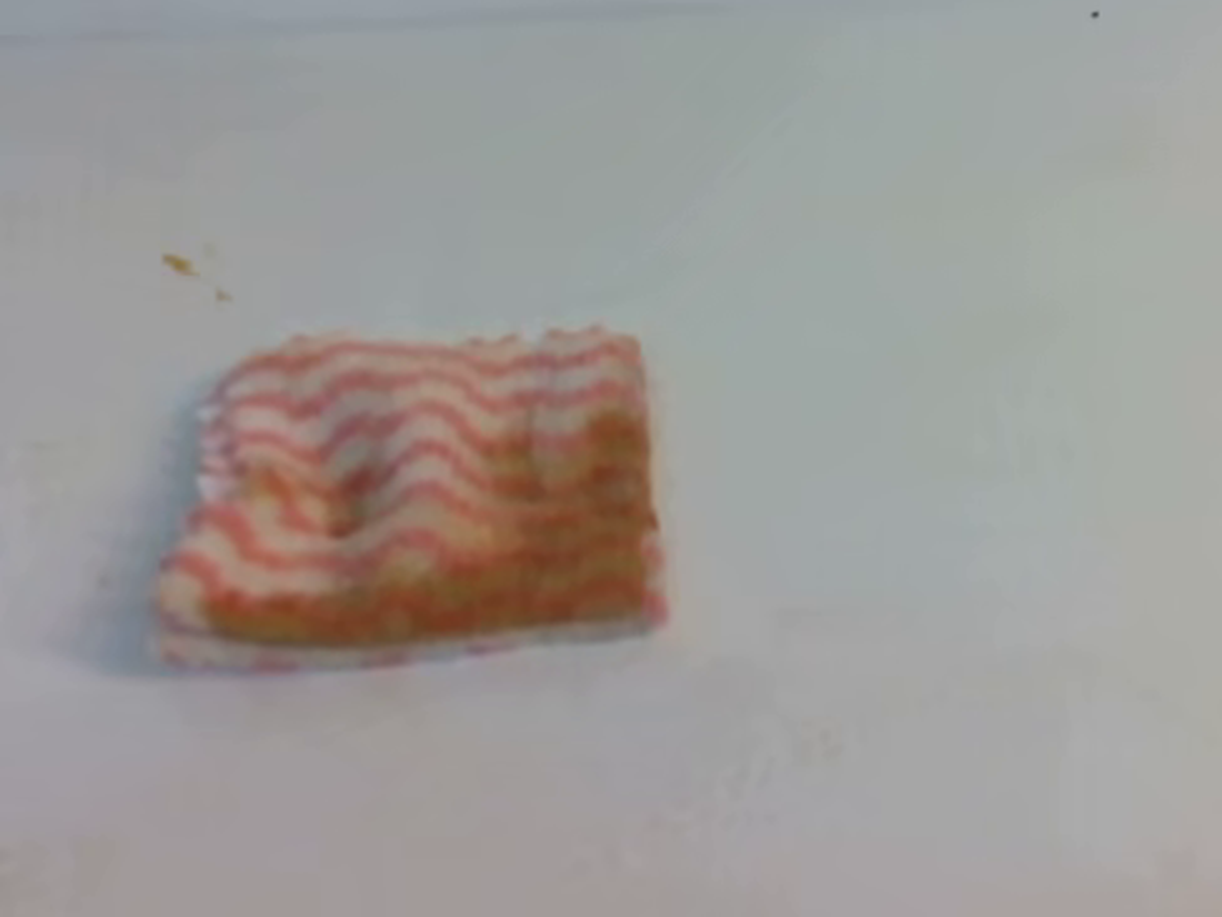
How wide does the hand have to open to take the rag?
10.5 centimetres
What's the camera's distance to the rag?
35.0 centimetres
